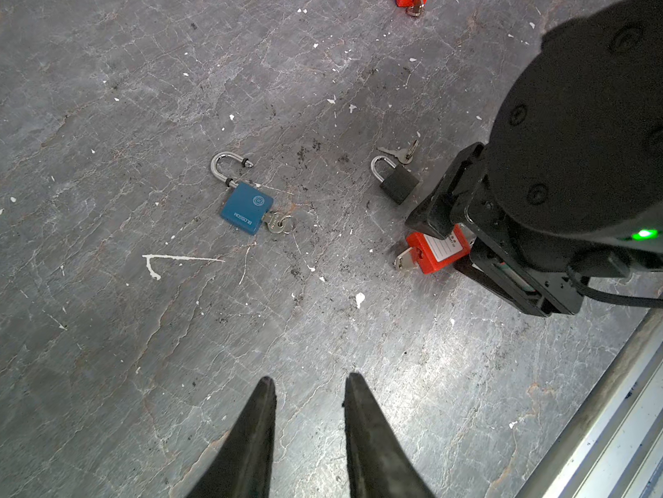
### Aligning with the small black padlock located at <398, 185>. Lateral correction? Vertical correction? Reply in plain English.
The offset is 0.093 m to the right and 0.003 m up.

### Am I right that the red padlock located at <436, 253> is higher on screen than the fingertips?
Yep.

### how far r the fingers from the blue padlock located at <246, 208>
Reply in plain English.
roughly 0.183 m

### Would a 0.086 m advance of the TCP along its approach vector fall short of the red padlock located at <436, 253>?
Yep

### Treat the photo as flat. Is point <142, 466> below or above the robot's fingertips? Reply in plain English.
In the photo, point <142, 466> is below the robot's fingertips.

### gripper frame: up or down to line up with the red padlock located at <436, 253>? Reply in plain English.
To aim directly at the red padlock located at <436, 253>, the end effector must shift, in its own frame, down.

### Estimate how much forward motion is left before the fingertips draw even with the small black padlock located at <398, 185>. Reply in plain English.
It's 0.212 m.

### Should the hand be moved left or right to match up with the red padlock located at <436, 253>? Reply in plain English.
The red padlock located at <436, 253>? right.

